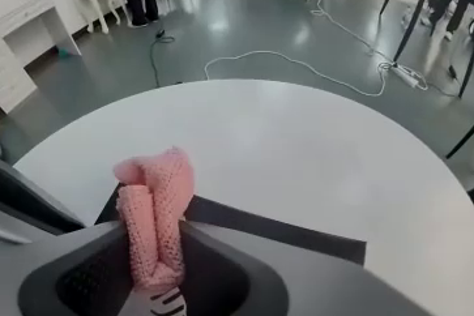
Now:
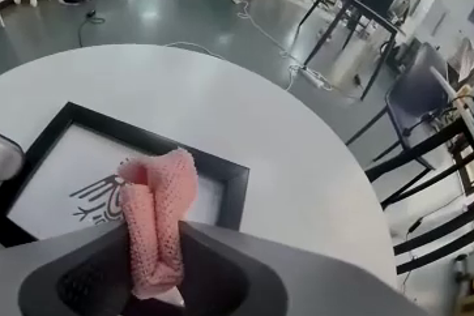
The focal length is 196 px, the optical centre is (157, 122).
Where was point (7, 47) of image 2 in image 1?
[85, 74]
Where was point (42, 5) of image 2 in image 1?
[113, 31]
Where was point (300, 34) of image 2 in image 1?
[383, 24]
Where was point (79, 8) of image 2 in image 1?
[148, 29]
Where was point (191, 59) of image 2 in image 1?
[283, 95]
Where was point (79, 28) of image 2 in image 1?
[150, 48]
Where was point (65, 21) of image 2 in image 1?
[137, 43]
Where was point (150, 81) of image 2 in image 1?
[235, 133]
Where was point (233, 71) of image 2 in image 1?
[338, 107]
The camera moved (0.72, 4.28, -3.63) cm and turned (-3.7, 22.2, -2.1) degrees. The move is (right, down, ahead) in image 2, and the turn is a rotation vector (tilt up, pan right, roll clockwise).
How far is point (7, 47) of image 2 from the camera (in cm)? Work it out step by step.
Match in image 1: (85, 74)
Lens distortion: too large to triangulate
Estimated depth ≈ 138.8 cm
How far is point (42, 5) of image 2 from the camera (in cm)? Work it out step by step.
Match in image 1: (113, 31)
Lens distortion: too large to triangulate
Estimated depth ≈ 190.6 cm
